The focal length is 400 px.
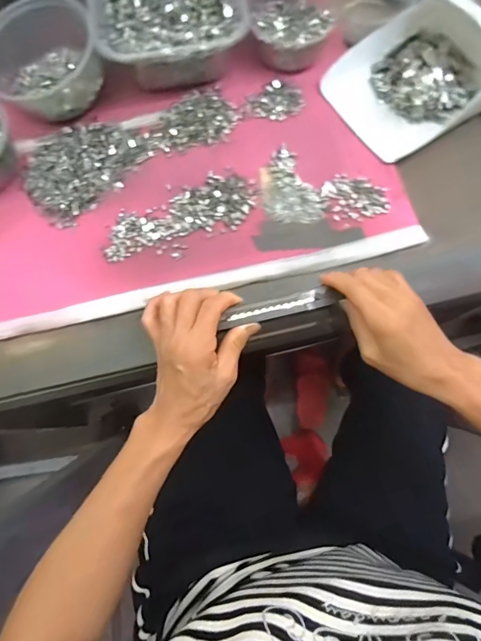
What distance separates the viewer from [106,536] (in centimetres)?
33.1

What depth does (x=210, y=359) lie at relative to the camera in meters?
0.352

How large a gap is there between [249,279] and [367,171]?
192mm

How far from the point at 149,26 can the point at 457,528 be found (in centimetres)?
110.0

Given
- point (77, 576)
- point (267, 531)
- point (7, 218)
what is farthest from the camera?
point (267, 531)

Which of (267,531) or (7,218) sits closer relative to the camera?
(7,218)

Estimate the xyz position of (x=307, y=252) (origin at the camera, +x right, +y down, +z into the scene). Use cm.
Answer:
(7.3, -7.5, 42.6)

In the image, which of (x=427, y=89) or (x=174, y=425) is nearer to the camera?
(x=174, y=425)

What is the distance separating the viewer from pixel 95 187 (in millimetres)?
443

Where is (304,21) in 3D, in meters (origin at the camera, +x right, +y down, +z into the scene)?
(0.080, -0.376, 0.476)

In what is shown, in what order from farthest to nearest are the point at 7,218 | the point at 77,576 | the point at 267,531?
1. the point at 267,531
2. the point at 7,218
3. the point at 77,576

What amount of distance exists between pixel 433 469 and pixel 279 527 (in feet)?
0.725

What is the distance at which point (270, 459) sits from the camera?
0.588 meters

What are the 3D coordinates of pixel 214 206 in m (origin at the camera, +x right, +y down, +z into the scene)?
(-0.029, -0.127, 0.436)

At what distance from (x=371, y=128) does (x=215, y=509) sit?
0.524 metres

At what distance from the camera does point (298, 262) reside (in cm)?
42.1

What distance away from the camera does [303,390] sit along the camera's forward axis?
1065mm

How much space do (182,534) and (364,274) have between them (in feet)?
1.305

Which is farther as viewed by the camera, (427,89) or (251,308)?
(427,89)

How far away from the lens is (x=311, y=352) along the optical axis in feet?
3.423

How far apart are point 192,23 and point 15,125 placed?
0.251 m

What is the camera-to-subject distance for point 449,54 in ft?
1.543

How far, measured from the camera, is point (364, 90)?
1.590 ft
